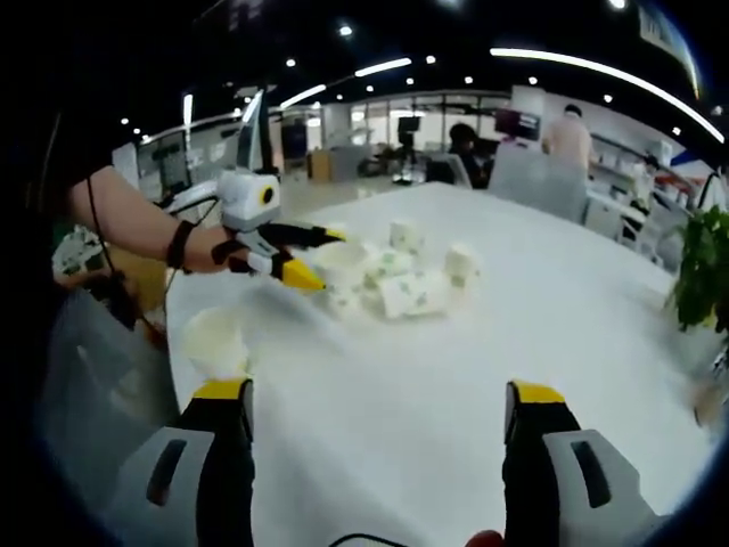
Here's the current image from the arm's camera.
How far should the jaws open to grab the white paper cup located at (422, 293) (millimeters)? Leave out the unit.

51

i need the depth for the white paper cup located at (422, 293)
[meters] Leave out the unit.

0.29

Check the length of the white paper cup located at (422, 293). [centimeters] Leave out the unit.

9

